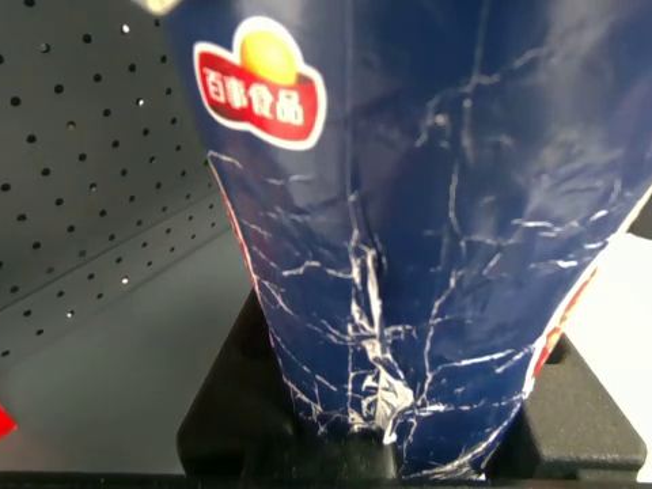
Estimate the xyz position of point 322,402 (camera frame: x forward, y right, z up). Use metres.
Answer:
(0.065, 0.000, -0.023)

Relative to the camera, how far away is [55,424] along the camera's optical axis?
0.317m

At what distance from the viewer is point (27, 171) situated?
289mm

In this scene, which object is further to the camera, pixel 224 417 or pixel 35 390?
pixel 35 390

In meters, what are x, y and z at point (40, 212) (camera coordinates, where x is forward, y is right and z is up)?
(0.308, -0.187, 0.021)

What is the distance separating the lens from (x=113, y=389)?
1.119 feet

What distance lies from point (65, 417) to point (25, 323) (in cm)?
7.4

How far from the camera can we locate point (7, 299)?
319 mm

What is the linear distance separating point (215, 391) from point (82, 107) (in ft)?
0.922

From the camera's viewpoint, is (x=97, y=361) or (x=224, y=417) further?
(x=97, y=361)

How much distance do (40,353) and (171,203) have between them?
151 mm

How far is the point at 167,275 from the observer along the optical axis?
0.428m

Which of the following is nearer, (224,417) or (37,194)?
(224,417)

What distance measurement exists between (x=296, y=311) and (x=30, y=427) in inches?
13.49

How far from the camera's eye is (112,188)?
0.341 meters

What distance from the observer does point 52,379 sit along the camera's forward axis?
1.118 ft

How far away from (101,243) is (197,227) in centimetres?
9.2

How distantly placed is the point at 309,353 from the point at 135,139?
32.0cm

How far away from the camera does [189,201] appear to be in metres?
0.408

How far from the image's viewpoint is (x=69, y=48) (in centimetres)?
27.3

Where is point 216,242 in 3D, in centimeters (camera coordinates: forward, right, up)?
(46.6, -11.0, 0.2)
